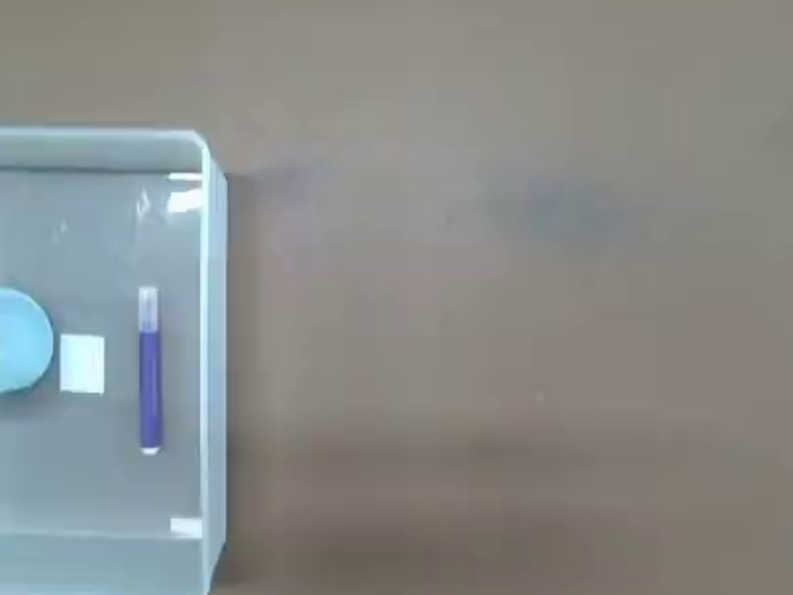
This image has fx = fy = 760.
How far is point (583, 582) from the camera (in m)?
0.63
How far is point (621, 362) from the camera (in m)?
0.61
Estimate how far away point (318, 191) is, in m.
0.59
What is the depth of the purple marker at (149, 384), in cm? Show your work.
True span: about 13.3 cm
Opposite edges: (148, 287), (151, 454)
Apparent span = sqrt((151 - 148)^2 + (454 - 287)^2) = 167 px
Depth = focal length * true span / apparent span = 760 * 13.3 / 167 = 60.5 cm
